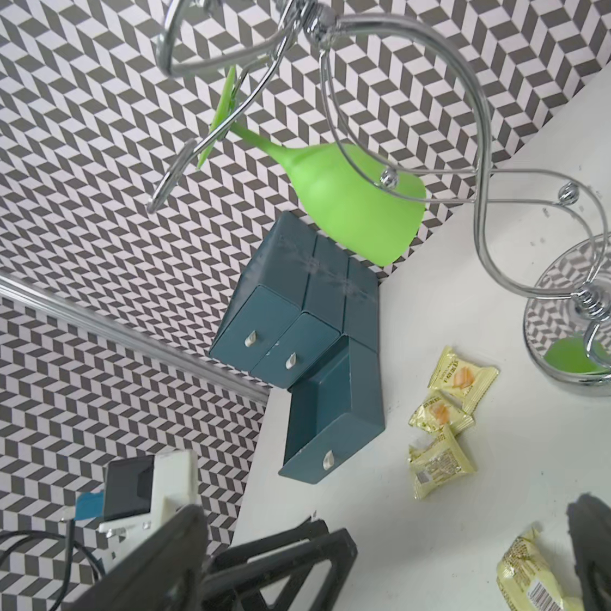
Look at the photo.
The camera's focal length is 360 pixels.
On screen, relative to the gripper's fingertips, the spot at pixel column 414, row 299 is higher.
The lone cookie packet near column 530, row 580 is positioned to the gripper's right.
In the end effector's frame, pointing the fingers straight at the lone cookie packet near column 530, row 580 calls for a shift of 0.11 m to the right and 0.19 m down.
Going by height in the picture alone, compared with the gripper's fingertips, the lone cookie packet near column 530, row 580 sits lower.
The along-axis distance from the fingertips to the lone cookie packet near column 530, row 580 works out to 0.09 m.
